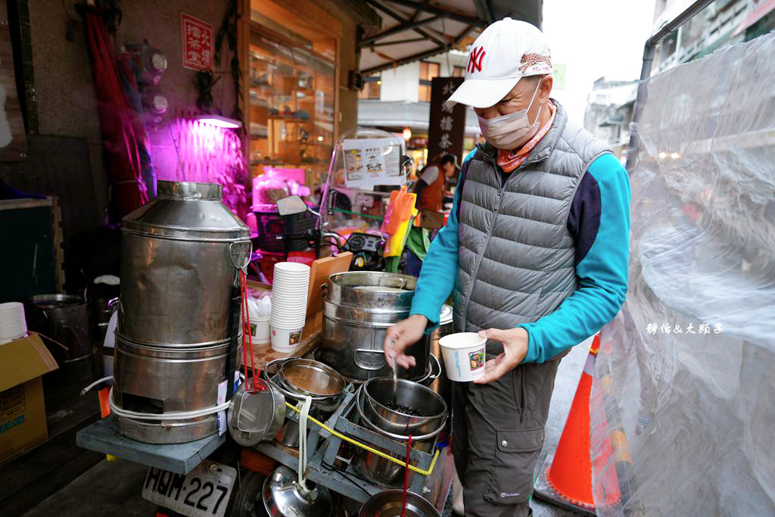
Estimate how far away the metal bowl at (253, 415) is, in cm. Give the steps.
Opposite edges: (252, 390), (252, 446)
Actual size ≈ 25.1 cm
Size in the image = 446 - 390 = 56 px
Focal length ≈ 450 px
Depth = focal length × actual size / size in the image = 450 × 25.1 / 56 = 201.7 cm
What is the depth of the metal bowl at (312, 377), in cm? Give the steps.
Opposite edges: (279, 369), (346, 386)
Actual size ≈ 39.1 cm
Size in the image = √((346 - 279)² + (386 - 369)²) = 69 px
Depth = focal length × actual size / size in the image = 450 × 39.1 / 69 = 255.0 cm
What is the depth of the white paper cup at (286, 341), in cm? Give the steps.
Opposite edges: (270, 339), (301, 339)
Actual size ≈ 19.2 cm
Size in the image = 301 - 270 = 31 px
Depth = focal length × actual size / size in the image = 450 × 19.2 / 31 = 278.7 cm
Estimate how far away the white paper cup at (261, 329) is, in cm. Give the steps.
Opposite edges: (260, 317), (260, 344)
Actual size ≈ 17.2 cm
Size in the image = 344 - 317 = 27 px
Depth = focal length × actual size / size in the image = 450 × 17.2 / 27 = 286.7 cm
